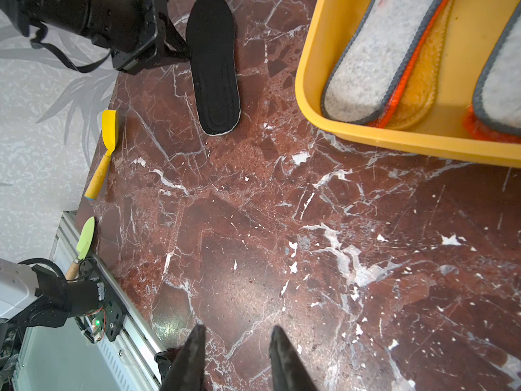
**Question:** Quick one, camera's view: which side of the black insole is closer to the gripper, left or right?
**Answer:** Right.

**Question:** The storage box near (480, 28) lands on which side, left or right, if the image is flipped side-to-side?
**Answer:** Left.

